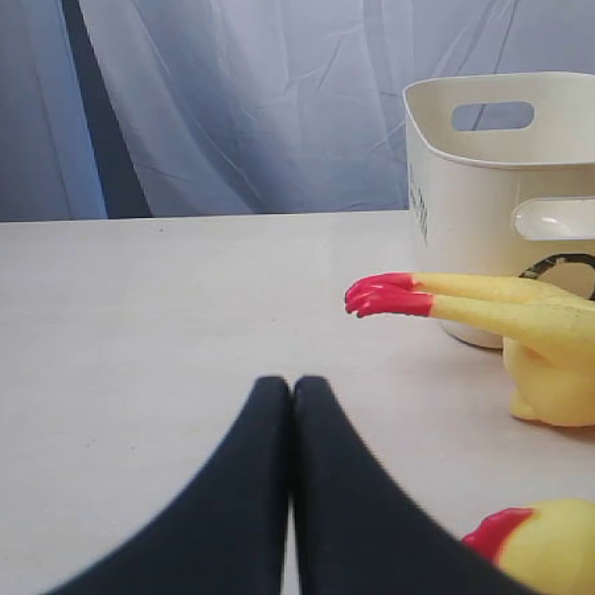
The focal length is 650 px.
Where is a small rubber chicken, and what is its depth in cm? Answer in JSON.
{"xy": [589, 362], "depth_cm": 35.3}
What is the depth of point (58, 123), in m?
1.048
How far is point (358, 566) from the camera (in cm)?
6.3
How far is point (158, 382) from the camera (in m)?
0.463
